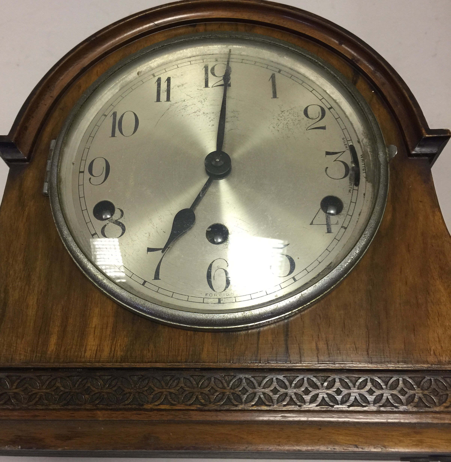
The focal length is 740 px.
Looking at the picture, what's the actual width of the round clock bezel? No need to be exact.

approximately 0.15 m

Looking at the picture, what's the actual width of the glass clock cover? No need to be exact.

approximately 0.17 m

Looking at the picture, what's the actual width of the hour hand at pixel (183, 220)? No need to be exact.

approximately 0.01 m

